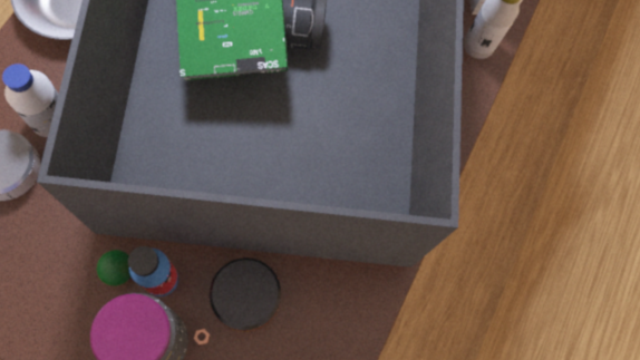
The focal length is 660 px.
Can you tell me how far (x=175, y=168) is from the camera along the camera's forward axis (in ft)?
2.82

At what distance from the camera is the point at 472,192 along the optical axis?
1.63 m

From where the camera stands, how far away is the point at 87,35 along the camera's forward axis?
2.263ft

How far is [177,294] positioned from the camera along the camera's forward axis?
0.82 metres

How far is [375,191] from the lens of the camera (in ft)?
2.86

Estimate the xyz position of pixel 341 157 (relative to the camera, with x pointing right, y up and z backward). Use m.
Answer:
(0.029, 0.030, -0.881)

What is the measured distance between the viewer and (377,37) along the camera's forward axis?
3.081 ft

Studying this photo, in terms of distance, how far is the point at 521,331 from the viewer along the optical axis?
4.253ft

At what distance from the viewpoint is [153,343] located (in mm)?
661

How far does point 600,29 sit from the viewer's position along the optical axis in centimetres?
179.2
